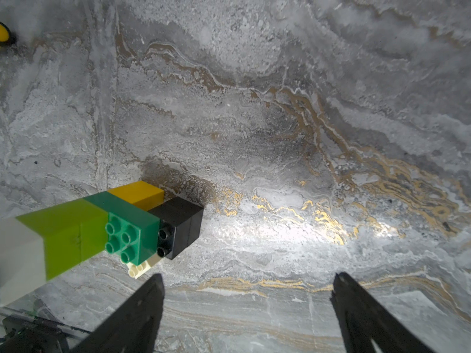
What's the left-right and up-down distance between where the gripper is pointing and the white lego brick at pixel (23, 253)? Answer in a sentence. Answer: The offset is 0.127 m to the left and 0.002 m up.
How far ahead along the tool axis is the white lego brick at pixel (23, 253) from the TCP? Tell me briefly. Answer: 0.015 m ahead.
